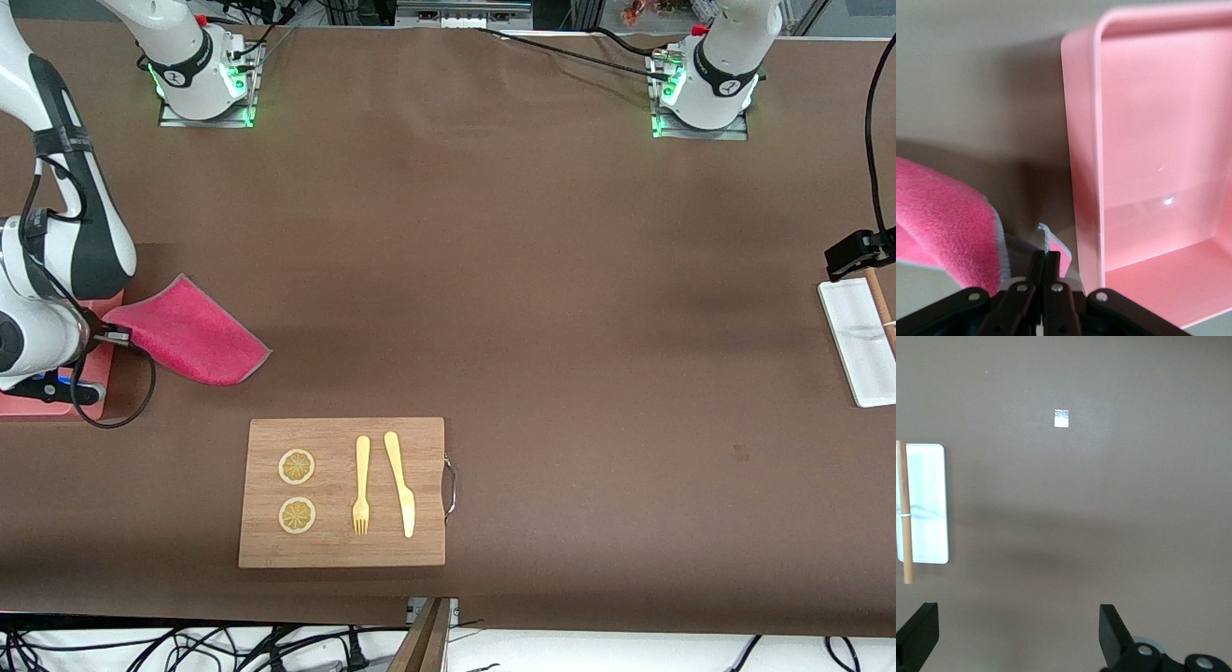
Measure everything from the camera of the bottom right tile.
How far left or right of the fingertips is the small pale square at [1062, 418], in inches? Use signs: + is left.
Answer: -2.2
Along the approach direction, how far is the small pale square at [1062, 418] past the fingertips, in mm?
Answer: 352
